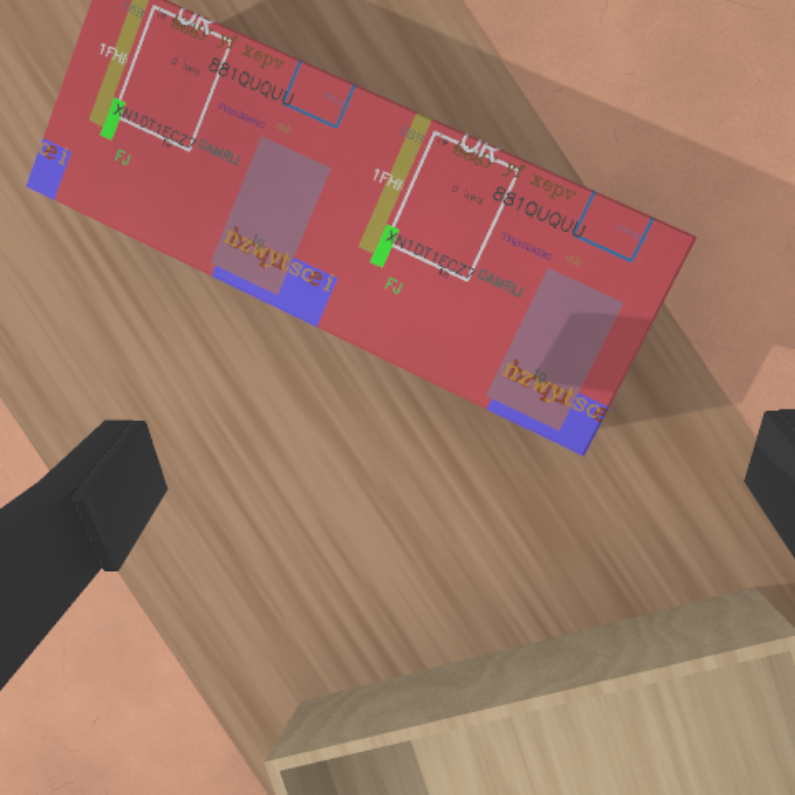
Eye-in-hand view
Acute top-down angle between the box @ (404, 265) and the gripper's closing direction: 26°
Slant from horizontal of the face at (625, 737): 0°
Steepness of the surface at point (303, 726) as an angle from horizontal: 90°
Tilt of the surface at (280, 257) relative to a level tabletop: 0°
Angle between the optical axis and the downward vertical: 12°
